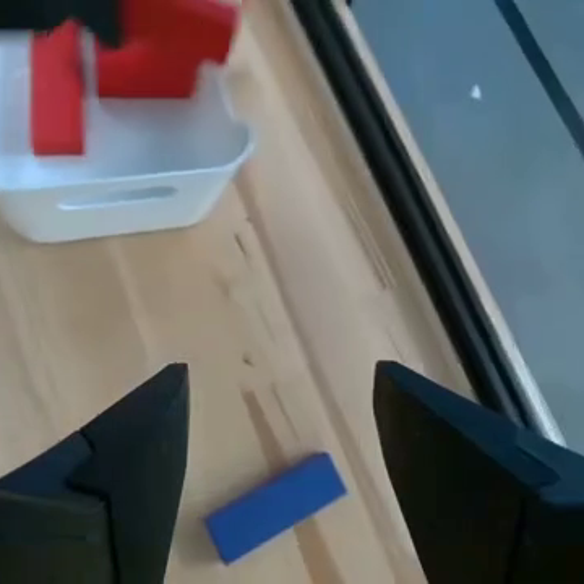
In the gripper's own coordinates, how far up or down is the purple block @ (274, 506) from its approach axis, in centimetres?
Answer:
Down 14.5 cm.
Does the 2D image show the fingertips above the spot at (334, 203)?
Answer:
No.
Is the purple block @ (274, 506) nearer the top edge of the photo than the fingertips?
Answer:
No.
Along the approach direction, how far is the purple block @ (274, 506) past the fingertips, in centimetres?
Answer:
About 12.3 cm.
